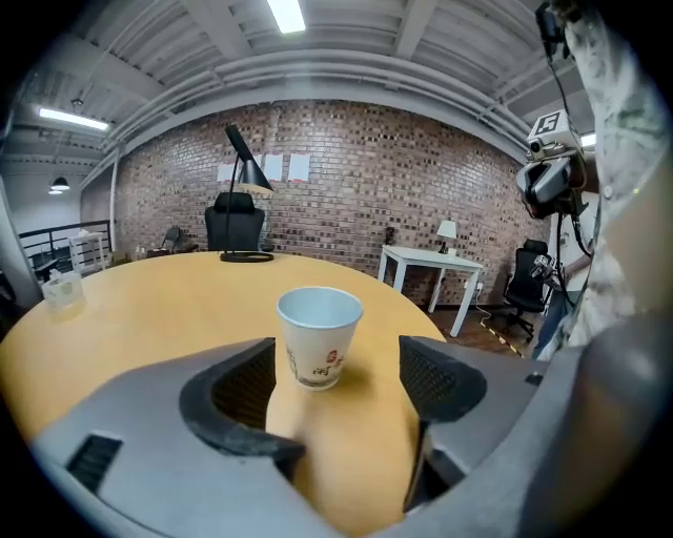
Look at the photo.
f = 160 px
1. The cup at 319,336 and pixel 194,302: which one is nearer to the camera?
the cup at 319,336
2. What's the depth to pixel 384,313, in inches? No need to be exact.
11 in
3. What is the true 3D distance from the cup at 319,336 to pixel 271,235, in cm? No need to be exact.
170 cm
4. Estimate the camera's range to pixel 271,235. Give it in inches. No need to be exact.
64 in
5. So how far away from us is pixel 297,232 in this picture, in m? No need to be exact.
1.61 m
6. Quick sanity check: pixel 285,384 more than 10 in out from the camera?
no
